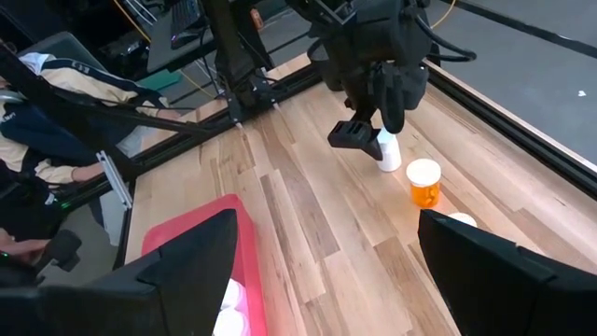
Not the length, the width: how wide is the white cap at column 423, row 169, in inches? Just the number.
1.8
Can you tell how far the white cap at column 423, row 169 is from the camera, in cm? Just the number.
42.0
